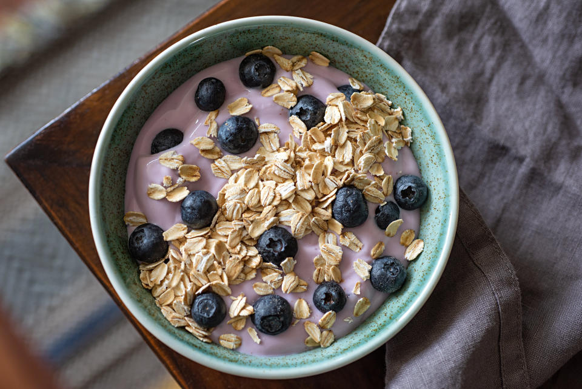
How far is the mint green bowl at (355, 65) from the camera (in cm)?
37.3
